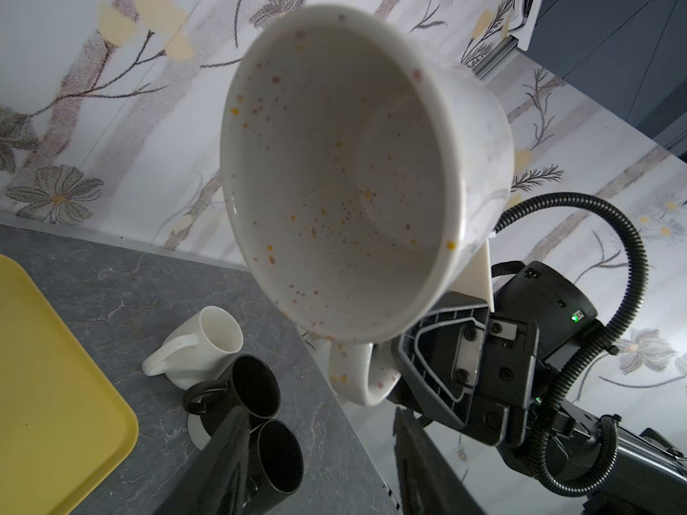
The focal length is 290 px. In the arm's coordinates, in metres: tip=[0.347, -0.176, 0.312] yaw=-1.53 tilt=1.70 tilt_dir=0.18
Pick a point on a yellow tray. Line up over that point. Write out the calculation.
Yellow tray: at (20, 428)
Where the gripper would land: below the image
Error right in the image ≈ -0.086 m
Error up in the image ≈ 0.140 m
Image right, in the arm's axes = (cos(yaw), sin(yaw)) = (cos(-1.53), sin(-1.53)) = (0.041, -0.999)
Image up, in the arm's axes = (-sin(yaw), cos(yaw)) = (0.999, 0.041)
Move = error right × image right + error up × image up = -0.086 × (0.041, -0.999) + 0.140 × (0.999, 0.041) = (0.136, 0.092) m
Target = tip + move = (0.347, -0.176) + (0.136, 0.092) = (0.483, -0.084) m
Length of the move = √(0.136² + 0.092²) = 0.164 m
Lined up before the move (within 0.02 m)? 0.164 ≥ 0.02, so no
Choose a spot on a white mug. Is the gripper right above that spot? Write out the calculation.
White mug: at (195, 351)
Where the gripper would land: below the image
Error right in the image ≈ -0.007 m
Error up in the image ≈ 0.268 m
Image right, in the arm's axes = (cos(yaw), sin(yaw)) = (cos(-1.53), sin(-1.53)) = (0.041, -0.999)
Image up, in the arm's axes = (-sin(yaw), cos(yaw)) = (0.999, 0.041)
Move = error right × image right + error up × image up = -0.007 × (0.041, -0.999) + 0.268 × (0.999, 0.041) = (0.267, 0.018) m
Target = tip + move = (0.347, -0.176) + (0.267, 0.018) = (0.614, -0.158) m
Length of the move = √(0.267² + 0.018²) = 0.268 m
Lined up (within 0.02 m)? 0.268 ≥ 0.02, so no
